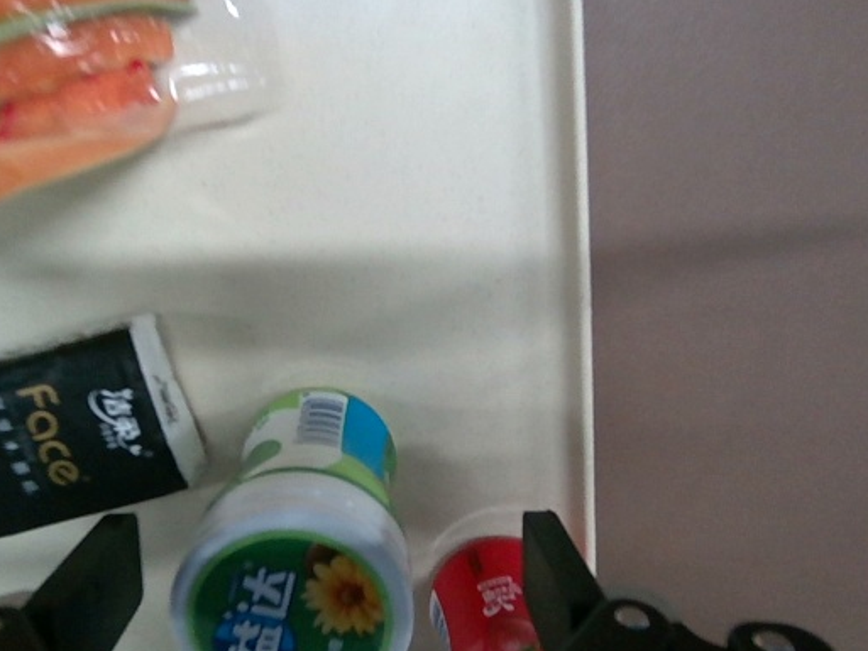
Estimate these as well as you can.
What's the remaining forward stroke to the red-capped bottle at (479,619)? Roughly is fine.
about 4 centimetres
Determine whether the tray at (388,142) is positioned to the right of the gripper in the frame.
yes
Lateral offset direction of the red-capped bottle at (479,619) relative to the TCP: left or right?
right
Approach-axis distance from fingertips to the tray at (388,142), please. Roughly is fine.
about 6 centimetres
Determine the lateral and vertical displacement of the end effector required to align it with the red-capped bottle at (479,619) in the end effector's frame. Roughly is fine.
right by 4 centimetres / down by 5 centimetres
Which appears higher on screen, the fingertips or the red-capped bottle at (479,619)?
the fingertips
